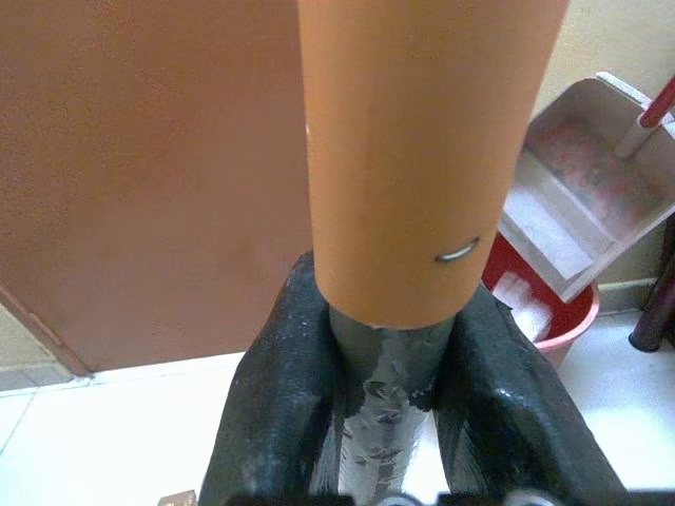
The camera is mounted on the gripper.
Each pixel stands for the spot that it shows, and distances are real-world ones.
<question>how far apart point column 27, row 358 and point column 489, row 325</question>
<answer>about 1.26 m</answer>
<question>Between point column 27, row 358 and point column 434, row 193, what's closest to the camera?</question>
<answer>point column 434, row 193</answer>
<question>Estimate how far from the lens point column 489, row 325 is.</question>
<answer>about 0.07 m</answer>
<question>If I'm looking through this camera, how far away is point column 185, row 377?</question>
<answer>about 0.94 m</answer>
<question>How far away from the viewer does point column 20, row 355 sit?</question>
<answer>about 1.02 m</answer>
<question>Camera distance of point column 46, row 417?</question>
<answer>about 0.92 m</answer>
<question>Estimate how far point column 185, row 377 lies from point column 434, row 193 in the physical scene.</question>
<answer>about 0.99 m</answer>
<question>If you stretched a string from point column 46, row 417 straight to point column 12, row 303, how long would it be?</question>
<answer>about 0.26 m</answer>
